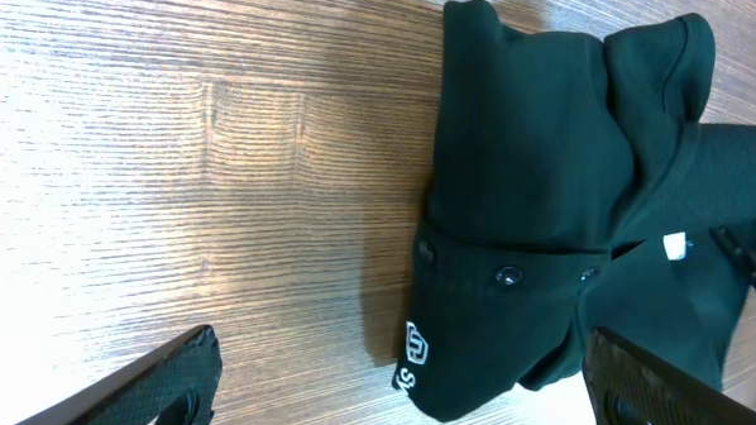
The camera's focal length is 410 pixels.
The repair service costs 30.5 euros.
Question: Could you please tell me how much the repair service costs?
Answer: 30.5 euros

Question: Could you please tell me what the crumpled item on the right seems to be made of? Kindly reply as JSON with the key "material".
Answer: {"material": "fabric"}

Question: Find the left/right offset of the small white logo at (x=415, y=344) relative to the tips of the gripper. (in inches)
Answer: To be in line with the small white logo at (x=415, y=344), the fingertips should slide 0.2in right.

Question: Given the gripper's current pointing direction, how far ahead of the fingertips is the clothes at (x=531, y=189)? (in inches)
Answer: Depth-wise, along the approach, the clothes at (x=531, y=189) lies in front of the fingers by 3.3in.

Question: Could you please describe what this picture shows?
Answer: A crumpled dark garment with snap buttons and white markings lies on a wood-grain surface, with the dark tips of a gripper visible at the bottom edge.

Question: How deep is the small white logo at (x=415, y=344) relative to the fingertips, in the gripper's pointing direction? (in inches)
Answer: For the fingertips to be even with the small white logo at (x=415, y=344), the arm must advance 3.5in.

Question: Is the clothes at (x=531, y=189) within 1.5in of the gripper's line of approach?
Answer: no

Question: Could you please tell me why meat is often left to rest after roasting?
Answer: Resting lets the juices redistribute, so the meat stays moist when it is cut.

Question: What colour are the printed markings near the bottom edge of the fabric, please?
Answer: White

